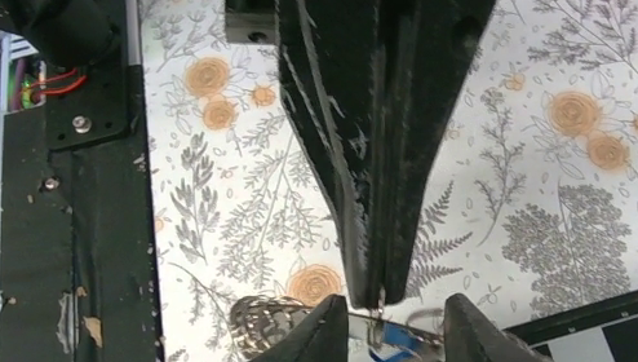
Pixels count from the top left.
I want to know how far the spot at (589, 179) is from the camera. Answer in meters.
0.388 meters
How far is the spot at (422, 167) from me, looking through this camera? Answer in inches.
5.7 inches
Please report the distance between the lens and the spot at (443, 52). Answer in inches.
5.2 inches
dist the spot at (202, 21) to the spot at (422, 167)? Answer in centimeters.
43.0 centimeters
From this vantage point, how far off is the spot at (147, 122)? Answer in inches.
19.6 inches
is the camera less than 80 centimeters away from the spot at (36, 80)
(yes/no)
yes
